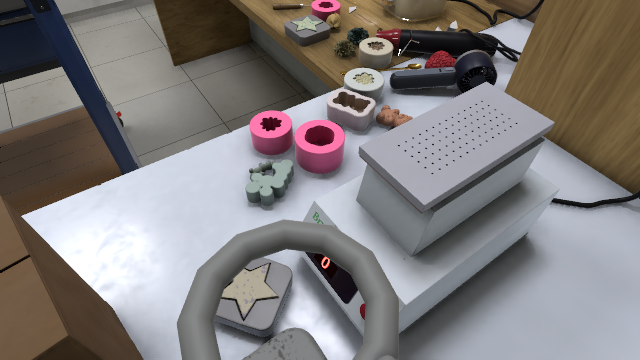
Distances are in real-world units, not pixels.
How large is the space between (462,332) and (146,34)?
2430 millimetres

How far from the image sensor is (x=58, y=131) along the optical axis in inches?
57.36

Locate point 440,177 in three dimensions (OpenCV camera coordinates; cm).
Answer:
(9.8, -0.2, 31.0)

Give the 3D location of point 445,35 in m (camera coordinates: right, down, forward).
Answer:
(0.229, -0.264, 0.700)

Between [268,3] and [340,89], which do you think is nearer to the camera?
[340,89]

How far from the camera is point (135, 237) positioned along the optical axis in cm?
45.9

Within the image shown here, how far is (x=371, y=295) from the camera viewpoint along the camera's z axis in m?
0.155

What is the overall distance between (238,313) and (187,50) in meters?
1.938

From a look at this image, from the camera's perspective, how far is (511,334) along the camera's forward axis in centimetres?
38.7

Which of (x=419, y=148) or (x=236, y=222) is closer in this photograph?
(x=419, y=148)

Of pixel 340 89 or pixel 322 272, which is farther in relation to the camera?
pixel 340 89

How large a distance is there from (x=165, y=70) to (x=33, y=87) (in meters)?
0.634

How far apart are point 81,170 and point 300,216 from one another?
1.166 m

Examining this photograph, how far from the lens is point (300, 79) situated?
1.928 meters

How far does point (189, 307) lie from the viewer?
150mm

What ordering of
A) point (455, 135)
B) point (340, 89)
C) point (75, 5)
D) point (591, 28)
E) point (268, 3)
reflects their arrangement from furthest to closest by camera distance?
point (75, 5)
point (268, 3)
point (340, 89)
point (591, 28)
point (455, 135)

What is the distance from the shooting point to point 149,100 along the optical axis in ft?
6.059

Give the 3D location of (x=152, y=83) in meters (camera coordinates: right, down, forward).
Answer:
(-0.847, -0.488, 1.939)

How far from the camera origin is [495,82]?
0.623 metres

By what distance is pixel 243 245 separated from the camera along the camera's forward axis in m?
0.169

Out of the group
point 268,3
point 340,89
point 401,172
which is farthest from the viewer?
point 268,3

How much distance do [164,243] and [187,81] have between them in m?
1.680

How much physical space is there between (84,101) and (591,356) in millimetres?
1176
